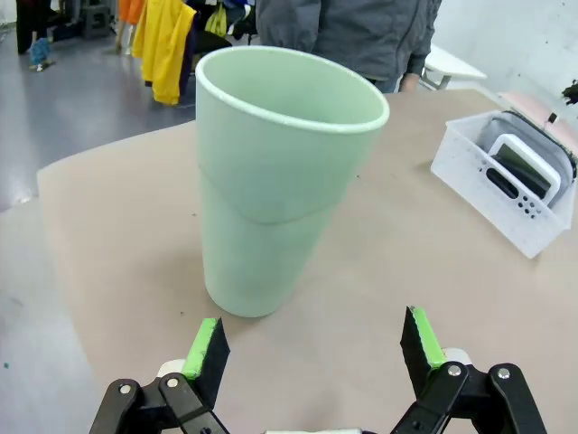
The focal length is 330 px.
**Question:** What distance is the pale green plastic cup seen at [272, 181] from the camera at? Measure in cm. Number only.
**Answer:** 12.7

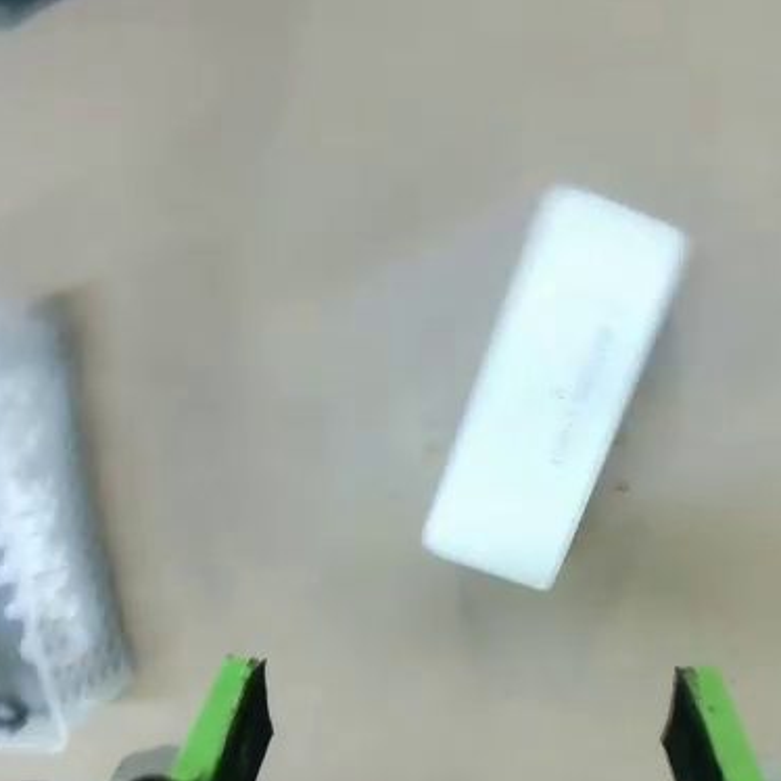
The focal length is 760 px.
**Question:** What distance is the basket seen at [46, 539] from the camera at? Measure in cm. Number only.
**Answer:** 32.6

